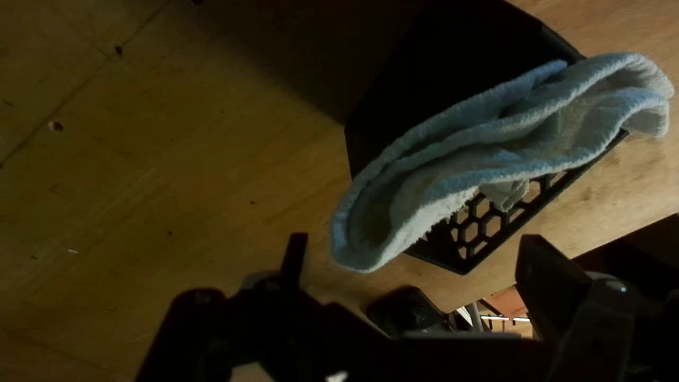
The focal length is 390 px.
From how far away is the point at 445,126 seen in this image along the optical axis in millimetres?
158

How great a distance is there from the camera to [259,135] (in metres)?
0.33

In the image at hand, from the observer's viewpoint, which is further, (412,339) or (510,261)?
(510,261)

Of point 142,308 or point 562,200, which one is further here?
point 142,308

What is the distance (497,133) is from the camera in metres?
0.15

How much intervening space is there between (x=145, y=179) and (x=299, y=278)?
274 mm

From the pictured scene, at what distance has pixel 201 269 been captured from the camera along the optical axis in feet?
1.39

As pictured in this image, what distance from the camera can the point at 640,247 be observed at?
73.4 centimetres

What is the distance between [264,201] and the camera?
0.37 m

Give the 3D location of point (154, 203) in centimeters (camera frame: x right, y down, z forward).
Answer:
(-17.5, 1.0, 36.4)

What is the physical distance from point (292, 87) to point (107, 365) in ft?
1.57

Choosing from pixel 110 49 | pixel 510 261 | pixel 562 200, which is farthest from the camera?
pixel 510 261

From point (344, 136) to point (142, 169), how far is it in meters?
0.18

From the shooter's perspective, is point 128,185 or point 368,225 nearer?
point 368,225

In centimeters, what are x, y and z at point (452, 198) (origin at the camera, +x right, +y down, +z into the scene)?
(4.4, 0.2, 15.3)

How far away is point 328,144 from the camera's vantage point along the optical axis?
0.34 meters

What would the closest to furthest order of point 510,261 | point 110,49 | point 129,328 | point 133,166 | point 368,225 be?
1. point 368,225
2. point 110,49
3. point 133,166
4. point 510,261
5. point 129,328

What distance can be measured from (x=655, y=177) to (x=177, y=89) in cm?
45.1

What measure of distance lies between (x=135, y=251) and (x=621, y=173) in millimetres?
492

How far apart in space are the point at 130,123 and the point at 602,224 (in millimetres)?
474

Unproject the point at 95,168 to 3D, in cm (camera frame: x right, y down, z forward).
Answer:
(-21.2, -2.1, 33.7)

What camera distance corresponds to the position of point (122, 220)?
0.37 metres

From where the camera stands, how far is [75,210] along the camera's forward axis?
1.191 feet
